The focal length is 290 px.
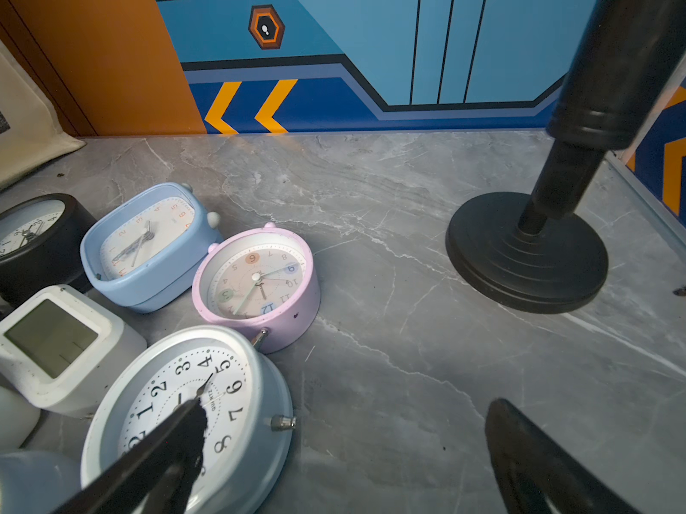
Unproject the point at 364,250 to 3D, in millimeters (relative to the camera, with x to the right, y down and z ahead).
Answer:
(18, -6, 252)

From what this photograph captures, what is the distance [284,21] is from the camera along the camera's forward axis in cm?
35.8

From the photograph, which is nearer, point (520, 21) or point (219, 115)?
point (520, 21)

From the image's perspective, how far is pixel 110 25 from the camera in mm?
387

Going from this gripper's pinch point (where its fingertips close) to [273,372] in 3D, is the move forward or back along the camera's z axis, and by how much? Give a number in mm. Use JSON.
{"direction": "forward", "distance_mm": 63}

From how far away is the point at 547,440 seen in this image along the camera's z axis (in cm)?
7.3

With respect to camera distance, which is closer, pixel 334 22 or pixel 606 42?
pixel 606 42

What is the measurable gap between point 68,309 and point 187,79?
1.177 feet

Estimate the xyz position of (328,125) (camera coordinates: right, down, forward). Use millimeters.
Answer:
(-22, -189, 438)

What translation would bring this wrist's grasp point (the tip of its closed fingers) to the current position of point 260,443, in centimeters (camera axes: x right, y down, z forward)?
(-3.8, 2.8, 3.3)

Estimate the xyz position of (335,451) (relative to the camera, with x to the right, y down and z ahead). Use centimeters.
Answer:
(-0.4, 9.8, 15.8)

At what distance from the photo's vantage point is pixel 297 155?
1.202 feet

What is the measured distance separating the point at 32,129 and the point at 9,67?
0.212 feet

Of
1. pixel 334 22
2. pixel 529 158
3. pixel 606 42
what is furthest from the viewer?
pixel 334 22

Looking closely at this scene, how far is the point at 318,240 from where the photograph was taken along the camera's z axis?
0.265 m

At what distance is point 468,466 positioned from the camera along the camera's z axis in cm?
15.0

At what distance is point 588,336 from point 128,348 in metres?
0.301

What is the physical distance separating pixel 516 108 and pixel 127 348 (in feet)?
1.636

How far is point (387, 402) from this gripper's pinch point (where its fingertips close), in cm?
8.6

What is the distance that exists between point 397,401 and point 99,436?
0.484ft

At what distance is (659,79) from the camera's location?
0.336 ft

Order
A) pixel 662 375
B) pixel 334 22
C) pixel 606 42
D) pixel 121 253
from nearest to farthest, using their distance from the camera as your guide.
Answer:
pixel 606 42, pixel 662 375, pixel 121 253, pixel 334 22

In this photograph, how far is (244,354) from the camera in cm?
15.0

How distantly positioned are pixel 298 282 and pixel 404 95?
0.321 metres

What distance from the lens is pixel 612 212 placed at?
10.23 inches

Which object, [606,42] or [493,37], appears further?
[493,37]

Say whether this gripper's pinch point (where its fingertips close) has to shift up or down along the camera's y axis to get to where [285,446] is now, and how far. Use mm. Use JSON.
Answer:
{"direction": "down", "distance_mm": 40}
